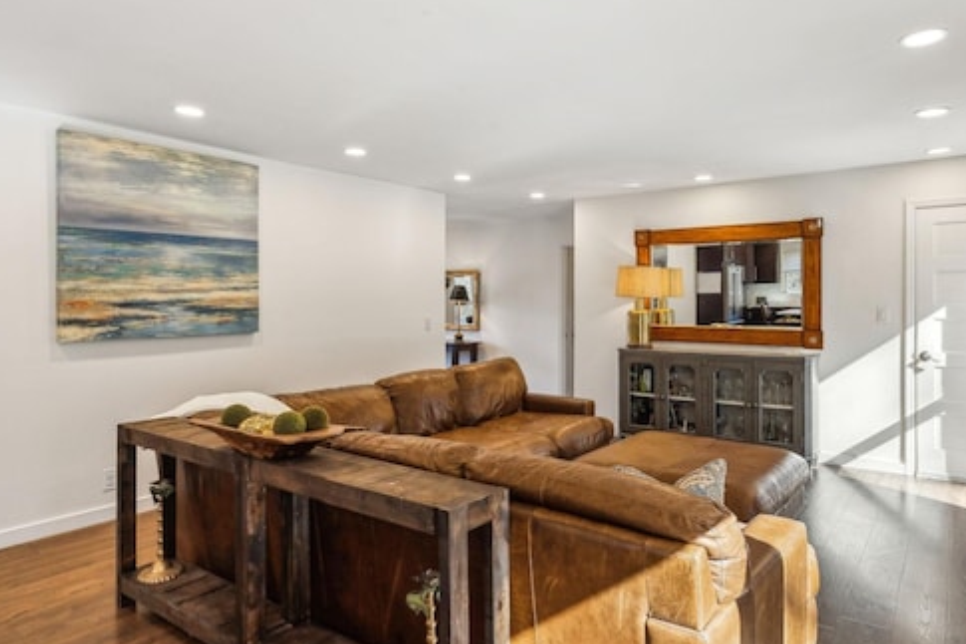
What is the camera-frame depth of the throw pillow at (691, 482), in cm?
210.0
